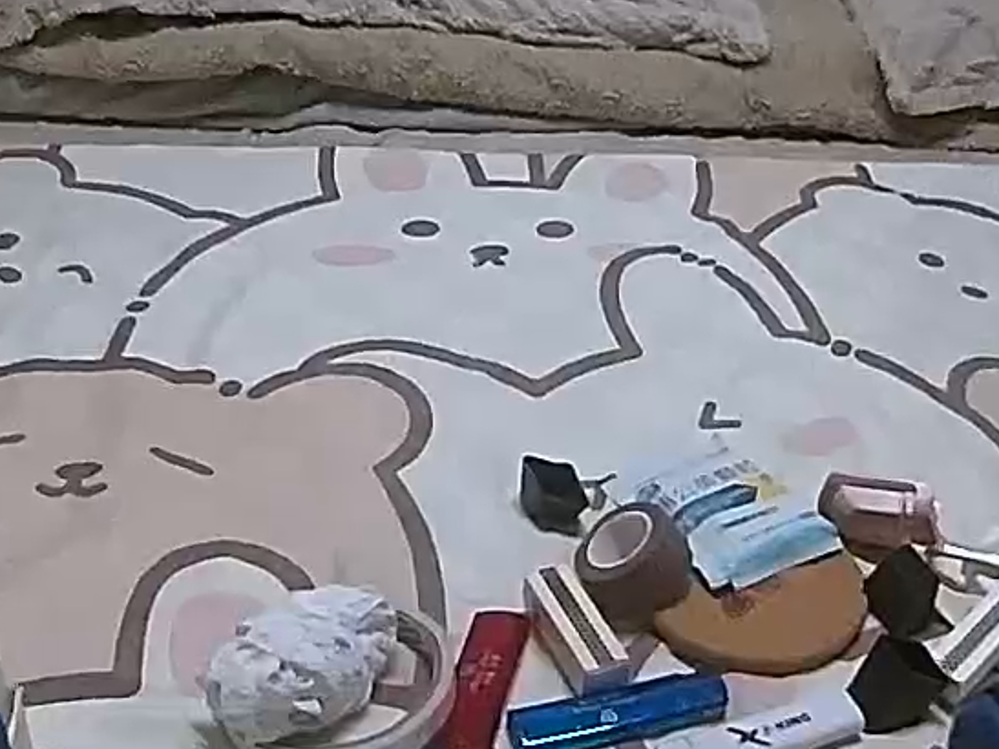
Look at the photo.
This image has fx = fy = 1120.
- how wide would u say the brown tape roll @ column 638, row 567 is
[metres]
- 0.044 m.
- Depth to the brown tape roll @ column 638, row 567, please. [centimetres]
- 42.5 cm.
